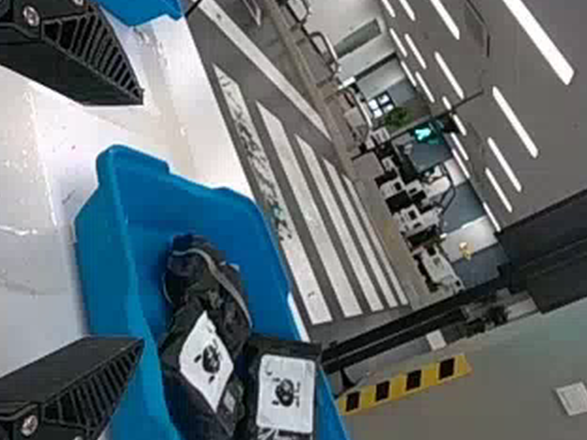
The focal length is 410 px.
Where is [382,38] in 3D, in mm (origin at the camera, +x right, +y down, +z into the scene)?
(1477, -3009, 6726)

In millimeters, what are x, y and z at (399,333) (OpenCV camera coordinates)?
(424, 455, 1631)

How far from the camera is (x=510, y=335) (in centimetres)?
213.4

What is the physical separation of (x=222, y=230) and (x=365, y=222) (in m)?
5.921

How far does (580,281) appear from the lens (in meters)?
1.454

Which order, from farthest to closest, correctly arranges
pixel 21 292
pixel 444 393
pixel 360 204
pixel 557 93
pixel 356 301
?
1. pixel 360 204
2. pixel 557 93
3. pixel 356 301
4. pixel 444 393
5. pixel 21 292

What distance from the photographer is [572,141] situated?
14.903ft

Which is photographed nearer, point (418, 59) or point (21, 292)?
point (21, 292)

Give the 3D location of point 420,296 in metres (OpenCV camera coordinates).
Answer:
(2.159, 1.298, 6.957)

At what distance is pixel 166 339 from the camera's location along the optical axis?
0.321 meters

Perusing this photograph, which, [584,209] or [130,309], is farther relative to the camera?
[584,209]

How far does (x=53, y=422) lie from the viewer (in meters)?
0.117

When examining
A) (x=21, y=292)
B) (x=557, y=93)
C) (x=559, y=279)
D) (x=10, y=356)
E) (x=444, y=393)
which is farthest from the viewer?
(x=557, y=93)

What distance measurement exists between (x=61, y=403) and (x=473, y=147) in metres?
7.917

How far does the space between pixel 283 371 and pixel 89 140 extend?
301 mm

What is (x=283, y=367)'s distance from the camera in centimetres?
40.6

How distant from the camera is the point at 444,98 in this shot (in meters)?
6.821

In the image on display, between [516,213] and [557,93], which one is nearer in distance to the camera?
[557,93]

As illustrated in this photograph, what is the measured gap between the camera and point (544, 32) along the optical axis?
3924 millimetres

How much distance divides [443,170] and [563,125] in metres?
2.942

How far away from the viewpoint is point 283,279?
1.564 feet

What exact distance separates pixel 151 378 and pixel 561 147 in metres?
5.739

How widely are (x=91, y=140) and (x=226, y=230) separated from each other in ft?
0.572
